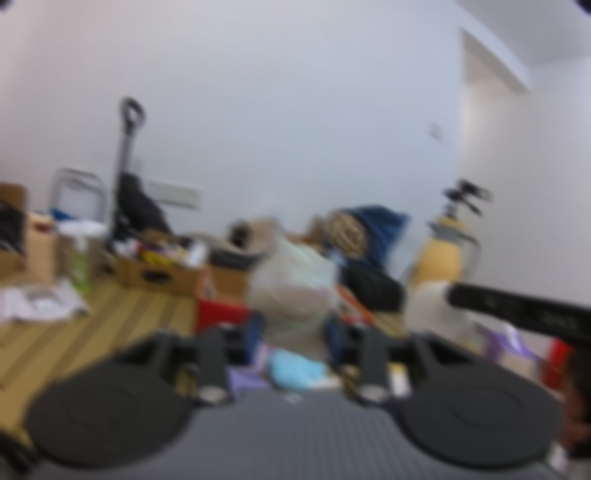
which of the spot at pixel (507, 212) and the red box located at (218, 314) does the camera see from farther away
the spot at pixel (507, 212)
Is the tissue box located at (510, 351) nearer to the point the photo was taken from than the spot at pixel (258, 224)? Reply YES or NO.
YES
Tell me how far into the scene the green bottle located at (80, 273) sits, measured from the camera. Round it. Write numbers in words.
forty-four centimetres
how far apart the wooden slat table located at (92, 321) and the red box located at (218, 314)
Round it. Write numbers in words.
twenty-three centimetres
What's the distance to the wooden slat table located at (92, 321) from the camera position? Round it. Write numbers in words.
thirty-six centimetres
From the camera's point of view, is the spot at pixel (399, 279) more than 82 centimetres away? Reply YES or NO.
YES
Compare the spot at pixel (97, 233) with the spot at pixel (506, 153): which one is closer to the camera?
the spot at pixel (97, 233)
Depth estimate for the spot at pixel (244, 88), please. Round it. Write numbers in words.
one hundred seven centimetres
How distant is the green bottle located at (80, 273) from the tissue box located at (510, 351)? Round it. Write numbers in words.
eighty-nine centimetres
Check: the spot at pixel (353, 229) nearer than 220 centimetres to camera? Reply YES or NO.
YES
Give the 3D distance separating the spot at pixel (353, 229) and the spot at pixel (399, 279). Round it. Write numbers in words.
fifty-one centimetres
